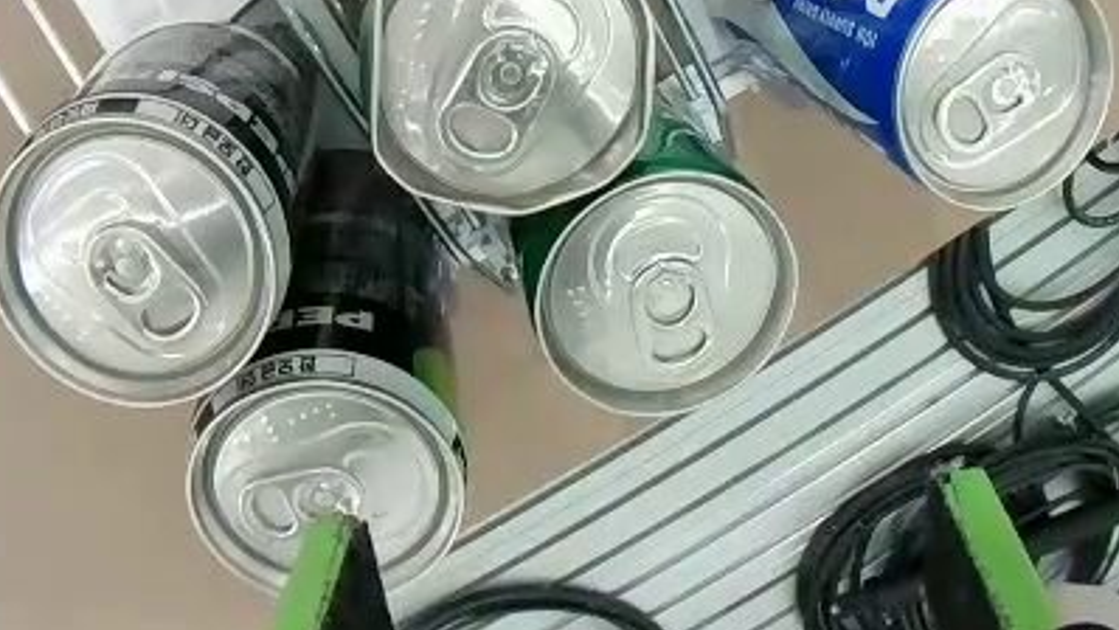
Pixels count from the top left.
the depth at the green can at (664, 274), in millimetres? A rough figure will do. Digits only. 188
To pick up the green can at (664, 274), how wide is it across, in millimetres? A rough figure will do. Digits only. 49
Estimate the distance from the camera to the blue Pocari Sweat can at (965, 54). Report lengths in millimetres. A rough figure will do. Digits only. 189
